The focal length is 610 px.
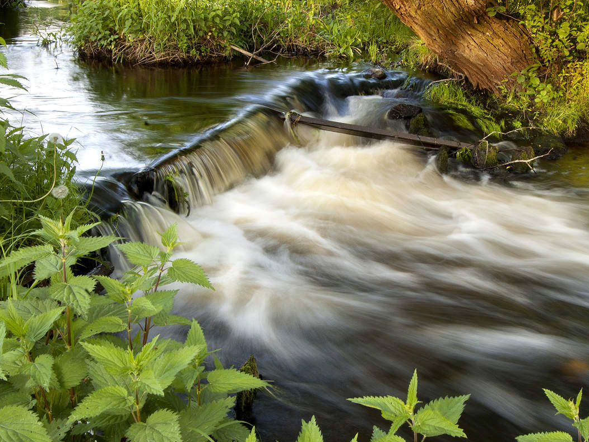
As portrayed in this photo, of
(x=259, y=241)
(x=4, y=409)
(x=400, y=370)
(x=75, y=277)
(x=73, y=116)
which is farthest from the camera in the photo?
(x=73, y=116)

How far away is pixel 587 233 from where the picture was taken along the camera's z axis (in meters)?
5.06

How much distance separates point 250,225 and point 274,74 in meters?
4.26

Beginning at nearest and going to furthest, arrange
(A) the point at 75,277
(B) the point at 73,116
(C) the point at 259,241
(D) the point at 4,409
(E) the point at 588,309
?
(D) the point at 4,409 → (A) the point at 75,277 → (E) the point at 588,309 → (C) the point at 259,241 → (B) the point at 73,116

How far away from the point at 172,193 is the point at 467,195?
9.31ft

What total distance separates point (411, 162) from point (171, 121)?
103 inches

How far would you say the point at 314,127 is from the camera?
265 inches

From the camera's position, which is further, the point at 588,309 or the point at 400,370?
the point at 588,309

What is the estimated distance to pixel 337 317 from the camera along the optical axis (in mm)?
3814

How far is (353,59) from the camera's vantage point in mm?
9955

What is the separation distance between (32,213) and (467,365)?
2.56m

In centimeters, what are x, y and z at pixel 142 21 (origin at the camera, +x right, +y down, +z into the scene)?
(-225, -294, 903)

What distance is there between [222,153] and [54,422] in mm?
4347

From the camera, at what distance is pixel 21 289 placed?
2.69 meters

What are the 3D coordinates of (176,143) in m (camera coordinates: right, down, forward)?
(-1.11, -0.72, 5.74)

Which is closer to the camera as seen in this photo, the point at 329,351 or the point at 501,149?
the point at 329,351

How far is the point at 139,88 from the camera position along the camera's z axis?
25.7 feet

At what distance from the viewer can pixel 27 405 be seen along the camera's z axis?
64.1 inches

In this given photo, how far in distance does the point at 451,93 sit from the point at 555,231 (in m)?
3.35

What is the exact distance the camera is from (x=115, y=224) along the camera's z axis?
4234 millimetres

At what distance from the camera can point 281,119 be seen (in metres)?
6.91

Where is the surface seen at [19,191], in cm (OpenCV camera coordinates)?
(-148, -16, 334)

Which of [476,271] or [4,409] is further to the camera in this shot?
[476,271]
